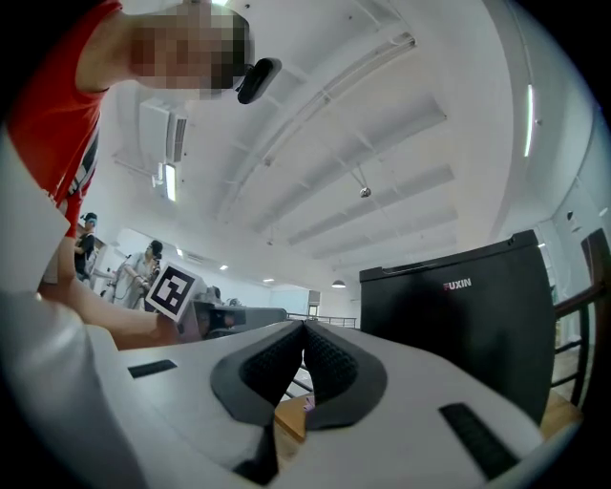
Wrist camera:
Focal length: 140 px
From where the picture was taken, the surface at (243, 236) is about 4675 mm away.
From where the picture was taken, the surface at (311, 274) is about 5890 mm away.
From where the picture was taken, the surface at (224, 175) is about 2698 mm away.
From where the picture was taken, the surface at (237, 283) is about 5035 mm away.
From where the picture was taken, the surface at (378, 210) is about 3495 mm away.
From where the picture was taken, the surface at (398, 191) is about 2954 mm away.
